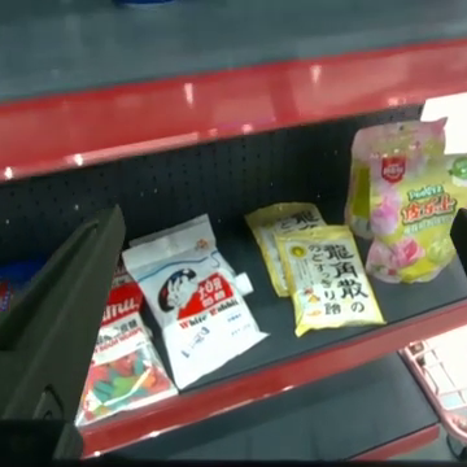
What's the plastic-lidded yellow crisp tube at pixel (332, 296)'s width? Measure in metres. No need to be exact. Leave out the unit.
0.12
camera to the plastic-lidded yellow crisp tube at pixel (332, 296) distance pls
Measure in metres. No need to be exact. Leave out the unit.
0.63
